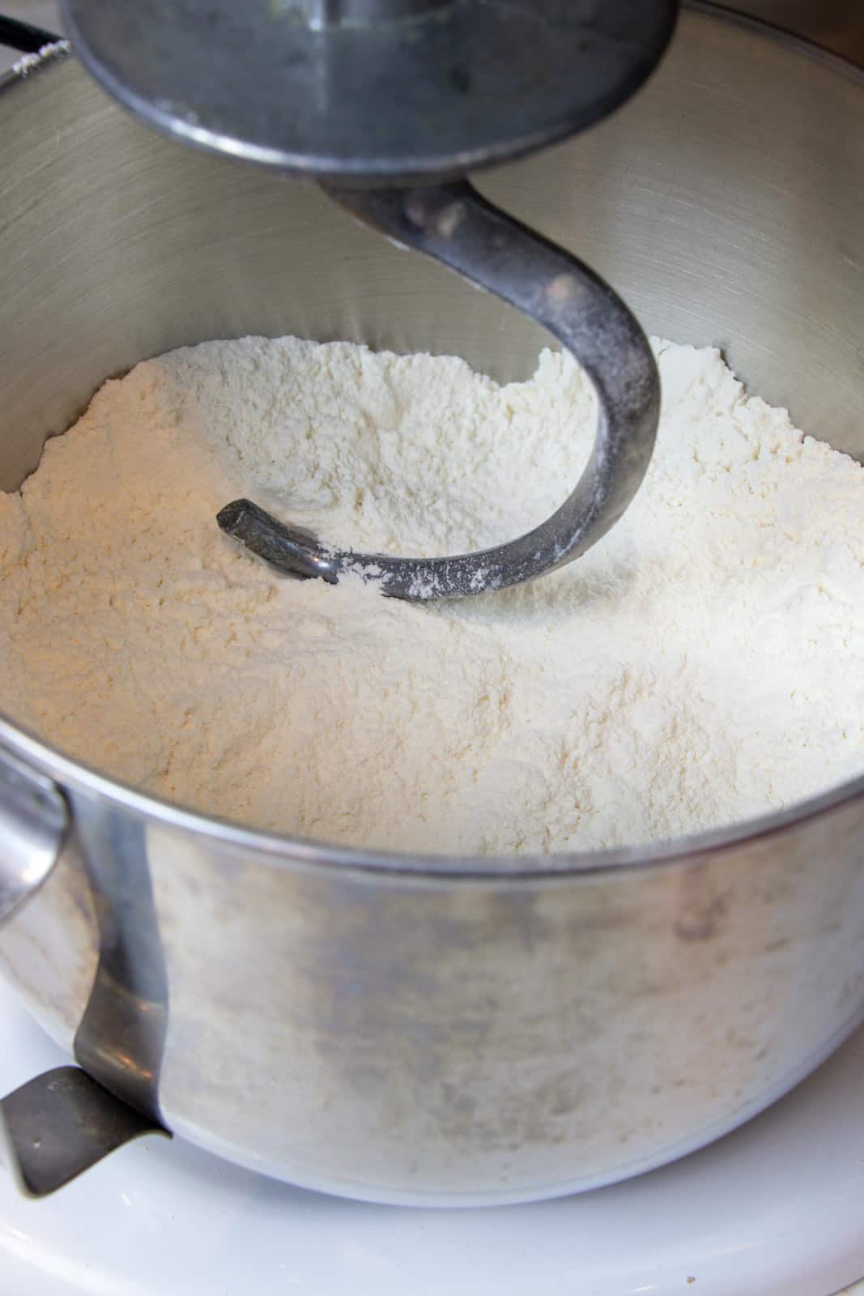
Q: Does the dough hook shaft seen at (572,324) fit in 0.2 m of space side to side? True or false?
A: True.
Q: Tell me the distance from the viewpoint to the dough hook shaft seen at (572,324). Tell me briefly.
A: The distance from the camera to the dough hook shaft seen at (572,324) is 46.4 cm.
